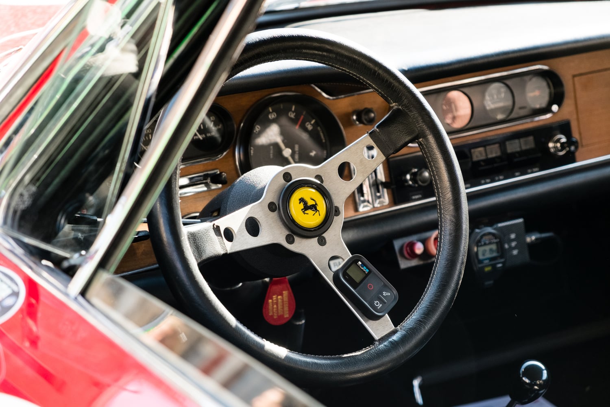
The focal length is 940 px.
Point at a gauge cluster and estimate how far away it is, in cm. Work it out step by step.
Pixel: (495, 100)
Endpoints: (433, 108), (562, 89)
Size in pixels = sqrt((562 - 433)^2 + (108 - 89)^2) = 130 px
Actual size: about 20.7 cm
Depth = focal length * actual size / size in pixels = 940 * 20.7 / 130 = 149.7 cm
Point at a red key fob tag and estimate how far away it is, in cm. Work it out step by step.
Pixel: (279, 302)
Endpoints: (276, 324), (281, 277)
Size in pixels = sqrt((281 - 276)^2 + (324 - 277)^2) = 47 px
Actual size: about 5.8 cm
Depth = focal length * actual size / size in pixels = 940 * 5.8 / 47 = 116.0 cm
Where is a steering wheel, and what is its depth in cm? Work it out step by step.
Pixel: (310, 241)
Endpoints: (263, 361), (390, 68)
Size in pixels = sqrt((390 - 263)^2 + (361 - 68)^2) = 319 px
Actual size: about 35.1 cm
Depth = focal length * actual size / size in pixels = 940 * 35.1 / 319 = 103.4 cm
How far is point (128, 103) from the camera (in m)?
0.83
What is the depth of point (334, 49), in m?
1.04
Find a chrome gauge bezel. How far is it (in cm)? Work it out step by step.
Pixel: (295, 98)
Endpoints: (238, 134), (338, 119)
Size in pixels = sqrt((338 - 238)^2 + (134 - 119)^2) = 101 px
Actual size: about 14.2 cm
Depth = focal length * actual size / size in pixels = 940 * 14.2 / 101 = 132.2 cm
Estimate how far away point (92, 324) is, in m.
0.77
